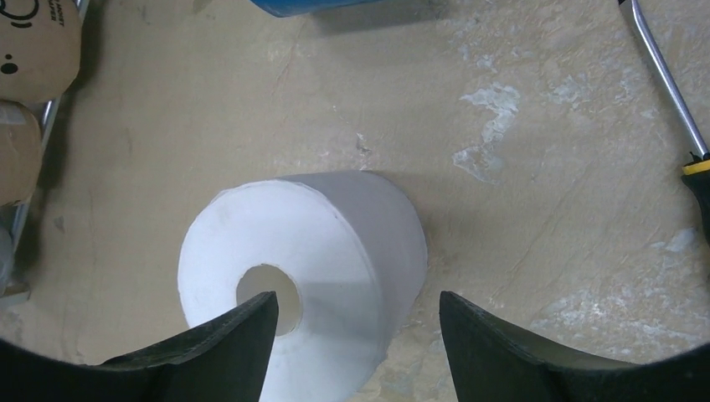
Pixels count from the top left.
The fingertips would come level with the yellow-black screwdriver at (x=688, y=177) after a forward move of 56 mm.
The forward distance from the fingertips along the gripper's axis to the white roll at (x=321, y=234) is 22 mm.
